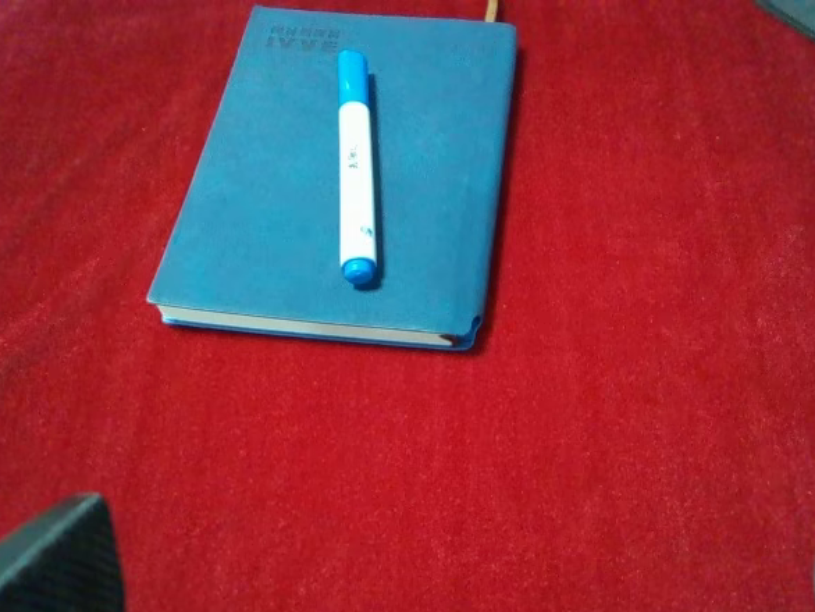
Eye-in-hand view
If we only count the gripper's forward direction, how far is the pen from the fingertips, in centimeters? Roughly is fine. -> 30 centimeters
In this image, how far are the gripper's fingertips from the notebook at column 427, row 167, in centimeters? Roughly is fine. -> 32 centimeters
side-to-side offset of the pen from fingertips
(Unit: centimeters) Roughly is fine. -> 4 centimeters to the left
